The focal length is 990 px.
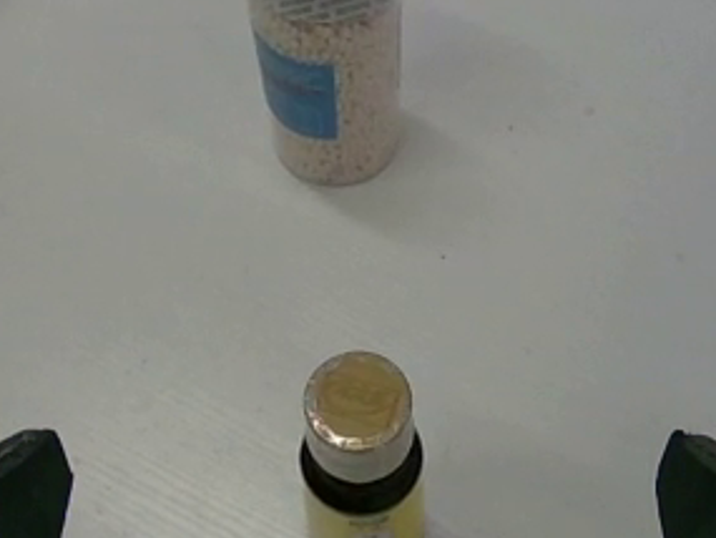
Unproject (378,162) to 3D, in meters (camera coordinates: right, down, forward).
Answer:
(0.009, -0.047, 0.447)

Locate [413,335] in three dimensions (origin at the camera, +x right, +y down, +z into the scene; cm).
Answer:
(2.3, 2.8, 41.9)

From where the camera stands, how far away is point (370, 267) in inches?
17.11

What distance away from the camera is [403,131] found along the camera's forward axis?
46.7 cm

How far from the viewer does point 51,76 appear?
48.7cm

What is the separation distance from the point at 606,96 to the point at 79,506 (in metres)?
0.300

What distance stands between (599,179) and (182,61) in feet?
0.683

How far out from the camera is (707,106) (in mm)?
469

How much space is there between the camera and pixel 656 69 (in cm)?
48.0

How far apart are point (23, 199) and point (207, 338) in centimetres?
11.3

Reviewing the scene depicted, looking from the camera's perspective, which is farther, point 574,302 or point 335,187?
point 335,187

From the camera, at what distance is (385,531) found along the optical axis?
0.307 metres

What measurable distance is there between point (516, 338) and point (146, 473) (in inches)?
6.38

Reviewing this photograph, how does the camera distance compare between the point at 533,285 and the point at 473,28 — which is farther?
the point at 473,28

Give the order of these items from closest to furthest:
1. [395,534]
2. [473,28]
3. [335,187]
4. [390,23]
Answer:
[395,534] → [390,23] → [335,187] → [473,28]

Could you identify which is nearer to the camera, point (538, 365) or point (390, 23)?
point (390, 23)

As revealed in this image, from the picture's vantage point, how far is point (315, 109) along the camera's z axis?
1.319 ft

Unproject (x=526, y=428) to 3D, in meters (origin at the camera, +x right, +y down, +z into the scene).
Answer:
(0.068, 0.065, 0.399)

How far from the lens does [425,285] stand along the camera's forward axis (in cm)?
43.0

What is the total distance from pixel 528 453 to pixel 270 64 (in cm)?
18.5

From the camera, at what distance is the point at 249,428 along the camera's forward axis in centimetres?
40.2

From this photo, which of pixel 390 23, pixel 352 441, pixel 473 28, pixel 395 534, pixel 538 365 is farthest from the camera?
pixel 473 28

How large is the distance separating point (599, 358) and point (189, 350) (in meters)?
0.172
